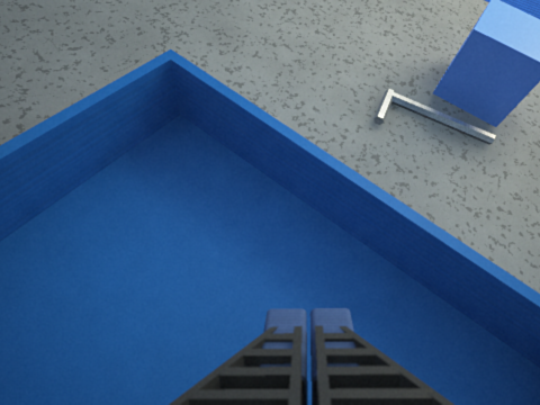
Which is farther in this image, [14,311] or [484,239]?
[484,239]

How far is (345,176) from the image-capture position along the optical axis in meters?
0.15

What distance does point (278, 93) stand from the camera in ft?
0.74

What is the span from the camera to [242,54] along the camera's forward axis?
0.24 m

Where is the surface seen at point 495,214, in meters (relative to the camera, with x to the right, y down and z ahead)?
(0.135, 0.007, 0.195)

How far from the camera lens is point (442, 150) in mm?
217

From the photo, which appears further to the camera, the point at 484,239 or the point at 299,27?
the point at 299,27

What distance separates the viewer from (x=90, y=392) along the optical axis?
0.13 m

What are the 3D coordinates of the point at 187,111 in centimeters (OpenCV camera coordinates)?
(-4.5, -5.1, 19.7)

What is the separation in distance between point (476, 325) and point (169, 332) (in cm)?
14.0

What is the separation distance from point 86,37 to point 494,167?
27.9cm

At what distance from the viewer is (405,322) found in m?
0.15

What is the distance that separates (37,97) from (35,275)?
108mm

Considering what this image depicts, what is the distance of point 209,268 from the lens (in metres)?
0.16

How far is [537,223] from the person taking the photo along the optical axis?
19.5 centimetres

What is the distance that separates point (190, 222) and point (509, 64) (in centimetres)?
21.2

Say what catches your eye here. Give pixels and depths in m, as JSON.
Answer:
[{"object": "hex key", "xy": [430, 115], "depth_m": 0.226}, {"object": "tray", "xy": [213, 239], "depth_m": 0.168}, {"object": "block", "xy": [500, 62], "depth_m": 0.204}]

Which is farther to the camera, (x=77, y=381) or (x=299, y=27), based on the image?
(x=299, y=27)
